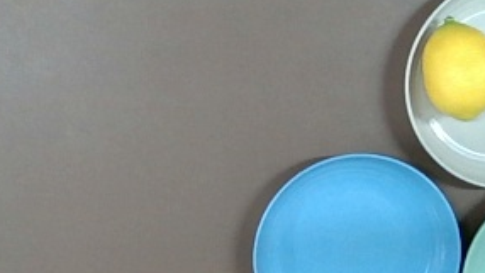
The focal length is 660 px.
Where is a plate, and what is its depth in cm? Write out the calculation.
Position in the image: (358, 241)
Opposite edges: (253, 255), (460, 255)
Size in pixels = 460 - 253 = 207 px
Actual size ~ 19.8 cm
Distance = focal length * actual size / size in pixels = 660 * 19.8 / 207 = 63.1 cm
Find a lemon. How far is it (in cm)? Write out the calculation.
Position in the image: (460, 63)
Opposite edges: (461, 22), (461, 119)
Size in pixels = 119 - 22 = 97 px
Actual size ~ 8.5 cm
Distance = focal length * actual size / size in pixels = 660 * 8.5 / 97 = 57.8 cm
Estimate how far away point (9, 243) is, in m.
0.652
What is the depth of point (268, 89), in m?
0.629
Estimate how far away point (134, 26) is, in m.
0.622
